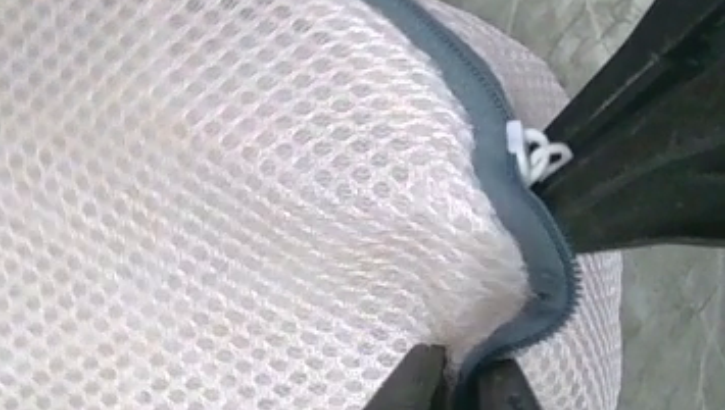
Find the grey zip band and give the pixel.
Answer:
(456,72)

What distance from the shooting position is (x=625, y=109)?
130 mm

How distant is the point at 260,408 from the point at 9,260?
56 millimetres

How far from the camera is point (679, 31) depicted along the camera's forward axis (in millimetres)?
122

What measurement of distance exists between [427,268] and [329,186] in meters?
0.021

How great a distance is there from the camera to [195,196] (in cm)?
16.1

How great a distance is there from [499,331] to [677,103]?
4.5 centimetres

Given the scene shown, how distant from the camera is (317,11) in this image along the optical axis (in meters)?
0.152

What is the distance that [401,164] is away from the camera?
14.5 cm

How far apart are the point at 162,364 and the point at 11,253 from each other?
1.43 inches

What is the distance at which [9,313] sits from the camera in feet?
0.574

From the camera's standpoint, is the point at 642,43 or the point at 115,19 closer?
the point at 642,43

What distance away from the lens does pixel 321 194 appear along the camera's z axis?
0.151 meters

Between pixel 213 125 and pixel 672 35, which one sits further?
pixel 213 125

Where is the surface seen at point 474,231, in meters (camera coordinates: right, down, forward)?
(0.019, 0.004, 0.141)

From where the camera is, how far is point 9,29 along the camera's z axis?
174 mm

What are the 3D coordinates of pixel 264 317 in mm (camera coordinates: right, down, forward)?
(-16, 20, 158)

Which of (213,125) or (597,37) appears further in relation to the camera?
(597,37)
